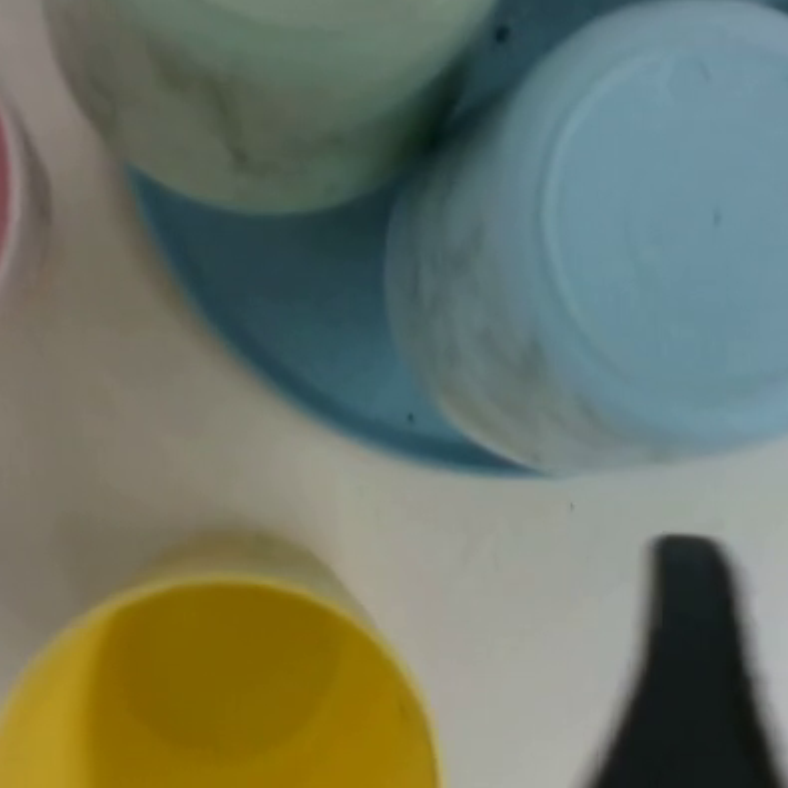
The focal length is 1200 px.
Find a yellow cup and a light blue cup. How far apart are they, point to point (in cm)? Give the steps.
Yellow cup: pixel (234, 669), depth ≈ 28.4 cm
Light blue cup: pixel (655, 260), depth ≈ 15.7 cm
Gap in the image plane ≈ 12.1 cm
Depth gap = 28.4 − 15.7 = 12.7 cm
Total distance = √(gap in the image plane² + depth gap²) = √(12.1² + 12.7²) = 17.5 cm
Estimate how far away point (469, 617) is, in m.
0.302
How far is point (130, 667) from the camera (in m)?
0.275
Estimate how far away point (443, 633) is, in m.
0.301
